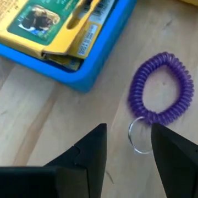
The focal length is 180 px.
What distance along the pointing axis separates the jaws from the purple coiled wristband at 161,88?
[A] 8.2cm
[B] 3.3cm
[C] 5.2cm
B
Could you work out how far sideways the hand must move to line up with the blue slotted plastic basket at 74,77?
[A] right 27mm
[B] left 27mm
B
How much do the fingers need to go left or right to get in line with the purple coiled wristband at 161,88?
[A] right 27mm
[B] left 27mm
A
